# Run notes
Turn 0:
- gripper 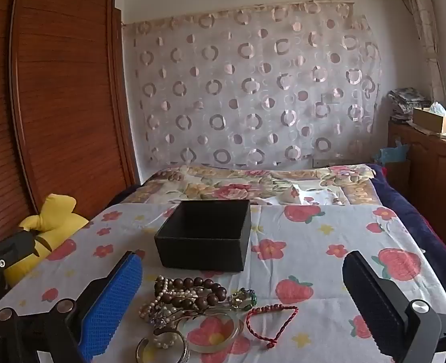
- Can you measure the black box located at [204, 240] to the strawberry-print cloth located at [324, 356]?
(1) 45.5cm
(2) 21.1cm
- 2
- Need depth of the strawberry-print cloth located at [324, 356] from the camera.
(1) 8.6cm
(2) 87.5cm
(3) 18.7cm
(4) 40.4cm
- 3
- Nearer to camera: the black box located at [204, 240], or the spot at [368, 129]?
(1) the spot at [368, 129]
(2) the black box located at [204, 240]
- 2
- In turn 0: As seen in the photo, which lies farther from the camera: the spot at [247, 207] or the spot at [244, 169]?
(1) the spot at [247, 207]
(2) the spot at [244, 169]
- 2
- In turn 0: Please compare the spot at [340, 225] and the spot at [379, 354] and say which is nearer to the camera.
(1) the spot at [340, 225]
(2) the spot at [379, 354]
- 2
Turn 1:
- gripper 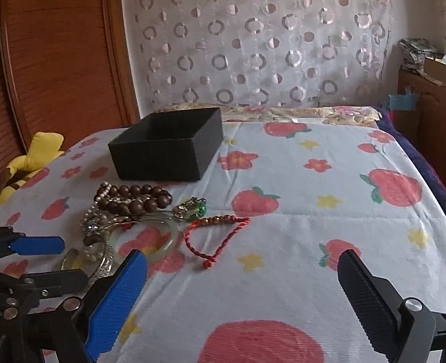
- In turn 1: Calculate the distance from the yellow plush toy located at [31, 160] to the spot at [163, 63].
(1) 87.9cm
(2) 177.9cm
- 2
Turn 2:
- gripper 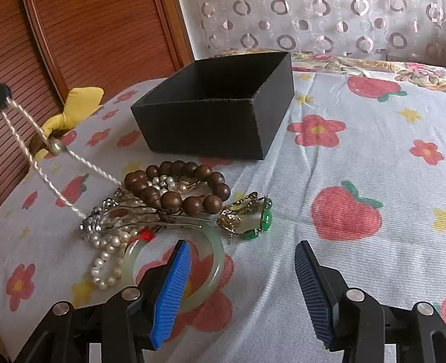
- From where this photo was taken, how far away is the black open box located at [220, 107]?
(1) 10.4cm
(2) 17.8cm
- 2
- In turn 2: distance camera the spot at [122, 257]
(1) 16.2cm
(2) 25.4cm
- 1
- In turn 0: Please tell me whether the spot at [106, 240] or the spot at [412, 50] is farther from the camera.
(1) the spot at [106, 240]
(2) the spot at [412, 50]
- 2
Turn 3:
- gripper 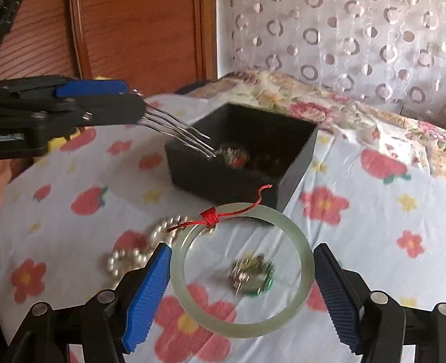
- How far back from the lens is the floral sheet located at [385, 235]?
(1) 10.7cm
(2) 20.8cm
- 2
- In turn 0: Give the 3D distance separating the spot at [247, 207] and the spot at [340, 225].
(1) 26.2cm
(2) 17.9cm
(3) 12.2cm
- 2
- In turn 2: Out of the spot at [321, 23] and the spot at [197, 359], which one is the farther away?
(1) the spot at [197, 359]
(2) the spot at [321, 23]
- 2
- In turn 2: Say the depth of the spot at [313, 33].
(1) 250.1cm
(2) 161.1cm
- 2
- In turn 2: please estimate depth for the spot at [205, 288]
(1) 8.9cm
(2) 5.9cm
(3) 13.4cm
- 3
